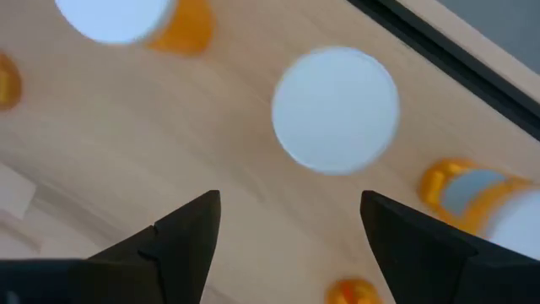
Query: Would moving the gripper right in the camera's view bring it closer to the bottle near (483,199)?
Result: yes
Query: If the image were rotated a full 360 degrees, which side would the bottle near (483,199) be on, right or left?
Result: right
